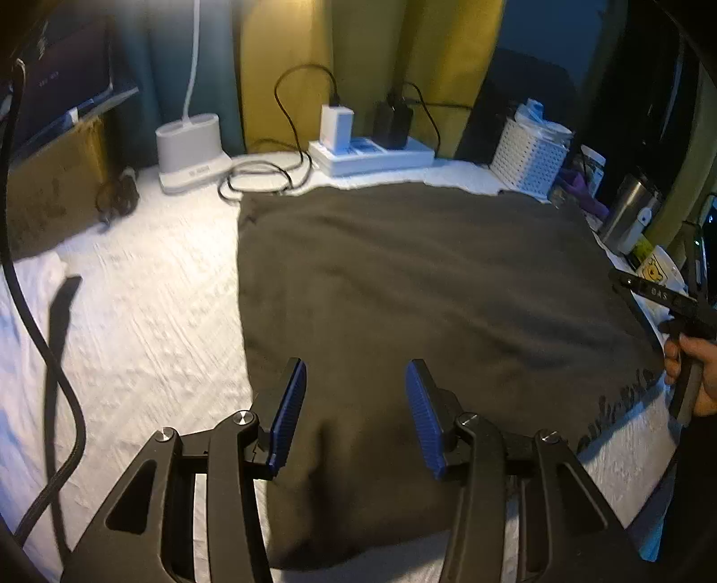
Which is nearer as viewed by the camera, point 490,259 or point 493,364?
point 493,364

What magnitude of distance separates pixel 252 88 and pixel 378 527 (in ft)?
1.48

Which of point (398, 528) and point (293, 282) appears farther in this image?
point (293, 282)

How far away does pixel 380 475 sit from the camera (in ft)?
0.41

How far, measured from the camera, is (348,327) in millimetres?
173

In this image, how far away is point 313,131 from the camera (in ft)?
1.11

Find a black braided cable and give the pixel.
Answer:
[51,361]

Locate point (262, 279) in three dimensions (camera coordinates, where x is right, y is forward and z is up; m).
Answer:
(-0.071, 0.200, 0.014)

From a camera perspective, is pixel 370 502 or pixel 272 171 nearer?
pixel 370 502

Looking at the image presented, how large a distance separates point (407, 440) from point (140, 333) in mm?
197

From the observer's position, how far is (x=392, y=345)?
164 millimetres

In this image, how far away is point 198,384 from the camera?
147mm

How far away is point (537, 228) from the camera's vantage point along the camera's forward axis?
11.62 inches

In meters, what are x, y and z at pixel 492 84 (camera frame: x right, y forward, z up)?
(0.212, 0.291, 0.329)

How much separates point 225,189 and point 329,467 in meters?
0.30

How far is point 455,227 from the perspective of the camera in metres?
0.26

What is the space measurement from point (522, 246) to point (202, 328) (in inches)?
12.49

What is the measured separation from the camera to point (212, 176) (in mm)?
285
